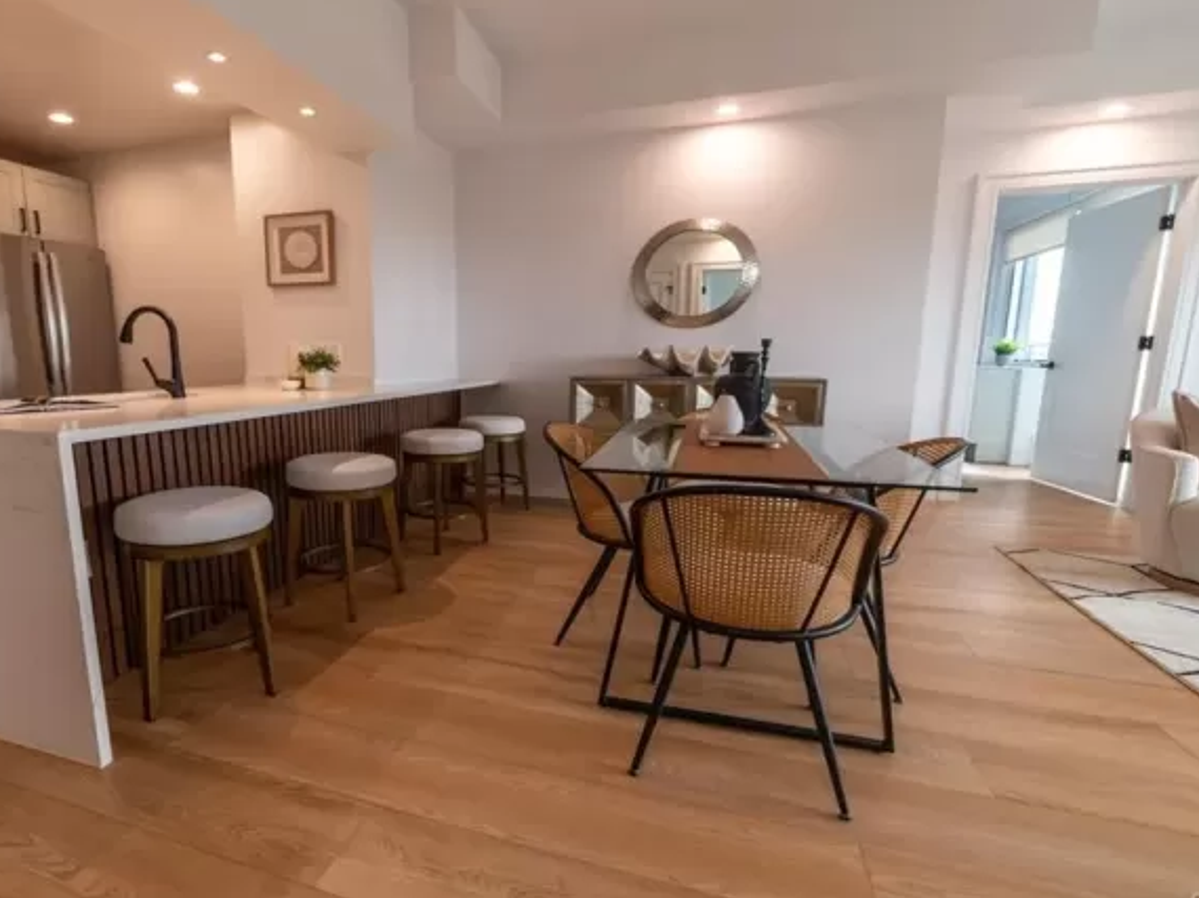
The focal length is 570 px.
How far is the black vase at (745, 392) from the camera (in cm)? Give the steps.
Endpoints: (763, 339), (761, 436)
Actual size ≈ 37.7 cm
Size in the image = sqrt((763 - 761)^2 + (436 - 339)^2) = 97 px
Distance = focal length * actual size / size in the image = 570 * 37.7 / 97 = 221.5 cm
